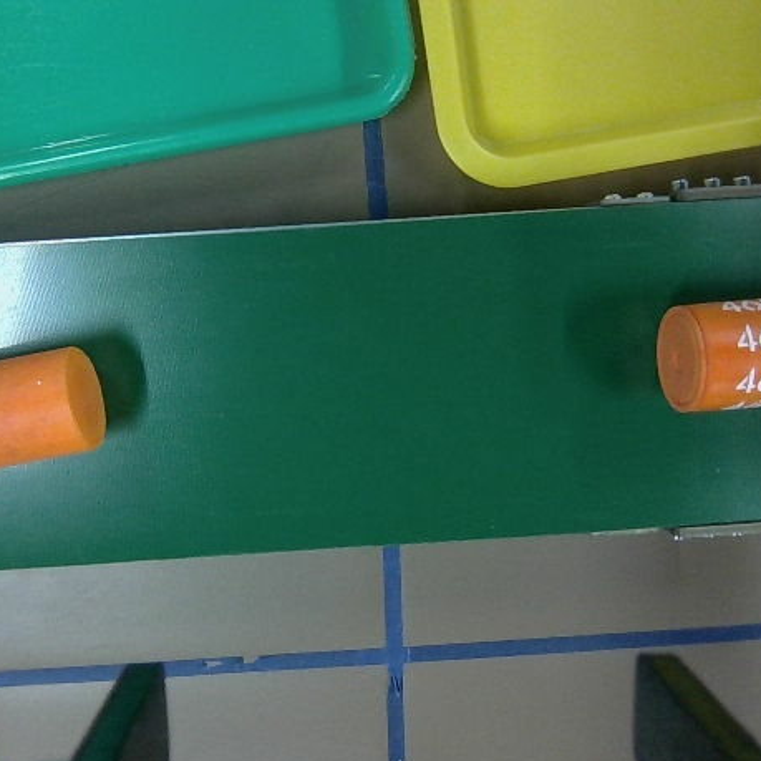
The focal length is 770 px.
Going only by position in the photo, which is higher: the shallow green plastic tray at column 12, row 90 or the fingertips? The shallow green plastic tray at column 12, row 90
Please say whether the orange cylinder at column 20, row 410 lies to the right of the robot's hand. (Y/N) N
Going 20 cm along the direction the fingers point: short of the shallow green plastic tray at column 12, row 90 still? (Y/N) Y
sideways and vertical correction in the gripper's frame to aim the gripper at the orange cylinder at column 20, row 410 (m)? 0.146 m left, 0.034 m up
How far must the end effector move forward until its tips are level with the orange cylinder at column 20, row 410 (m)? About 0.168 m
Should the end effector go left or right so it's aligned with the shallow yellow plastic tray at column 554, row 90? Right
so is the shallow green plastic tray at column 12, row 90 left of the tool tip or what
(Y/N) Y
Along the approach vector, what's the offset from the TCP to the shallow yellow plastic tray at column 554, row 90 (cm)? About 26.1 cm
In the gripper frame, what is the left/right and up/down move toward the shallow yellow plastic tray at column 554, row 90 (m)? 0.099 m right, 0.189 m up
